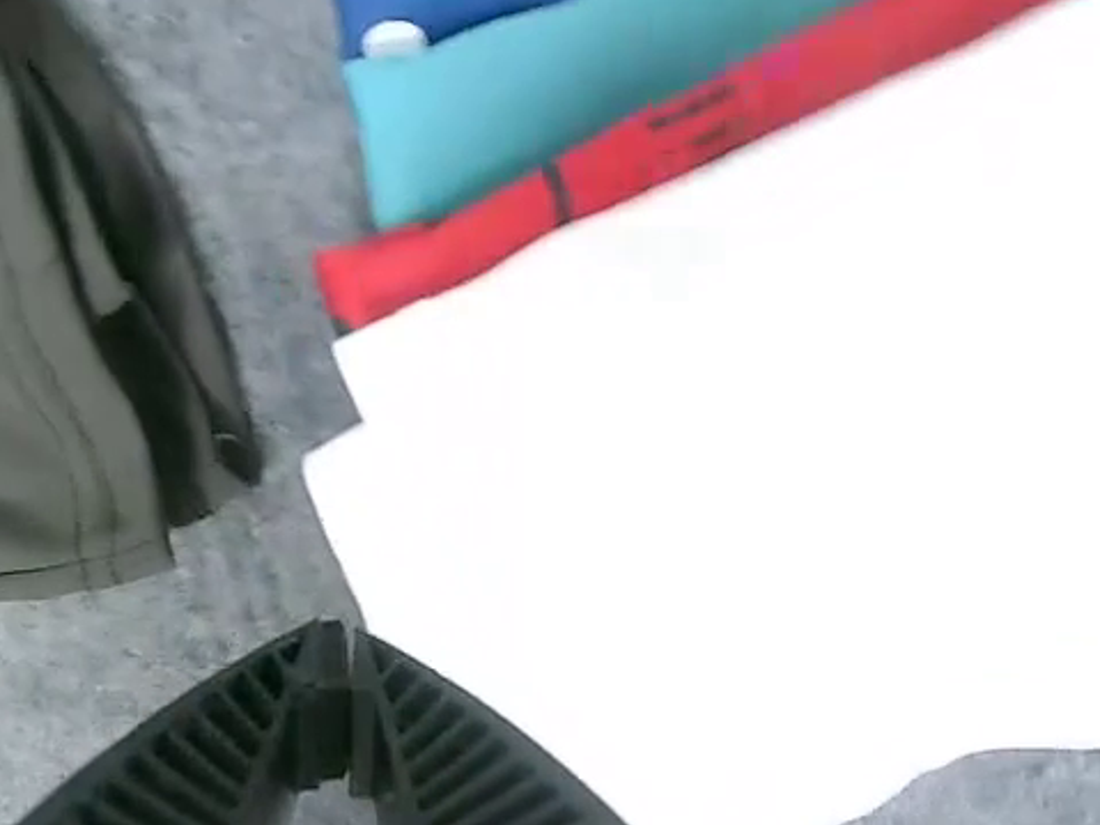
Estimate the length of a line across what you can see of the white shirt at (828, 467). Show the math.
Physical size ~ 12.5 cm
Edges: (692, 176), (962, 755)
Size in the image = sqrt((962 - 692)**2 + (755 - 176)**2) = 639 px
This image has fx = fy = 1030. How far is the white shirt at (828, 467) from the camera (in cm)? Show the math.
Distance from the camera = focal length * physical size / size in the image = 1030 * 12.5 / 639 = 20.1 cm
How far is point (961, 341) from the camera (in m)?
0.183
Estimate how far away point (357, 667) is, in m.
0.126
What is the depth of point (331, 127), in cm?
22.7
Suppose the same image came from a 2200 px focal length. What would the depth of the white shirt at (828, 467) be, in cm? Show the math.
Distance from the camera = focal length * physical size / size in the image = 2200 * 12.5 / 639 = 43.0 cm
